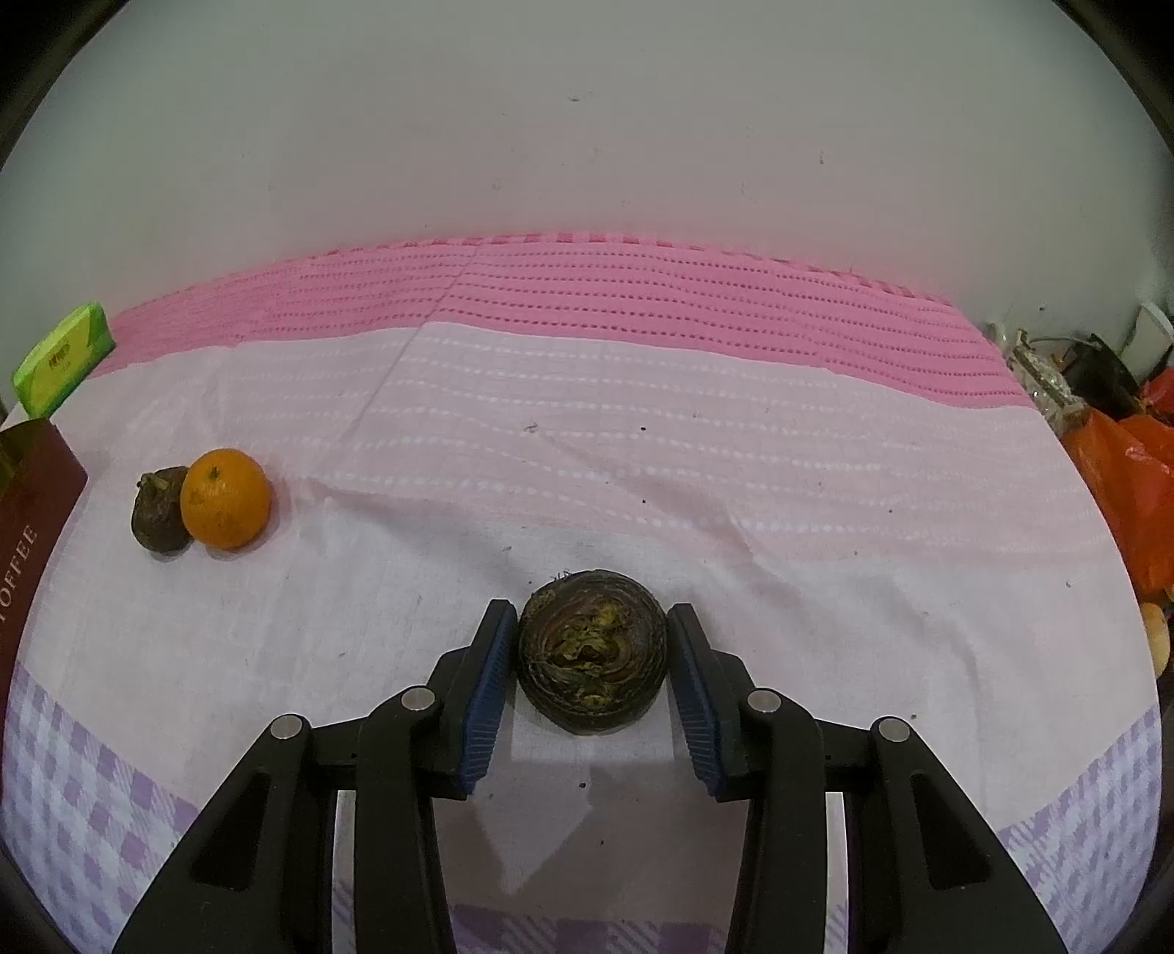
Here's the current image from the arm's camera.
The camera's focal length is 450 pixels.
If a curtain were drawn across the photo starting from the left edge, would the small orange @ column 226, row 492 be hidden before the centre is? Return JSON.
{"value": "yes"}
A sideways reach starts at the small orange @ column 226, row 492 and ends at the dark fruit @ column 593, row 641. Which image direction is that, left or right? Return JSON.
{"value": "right"}
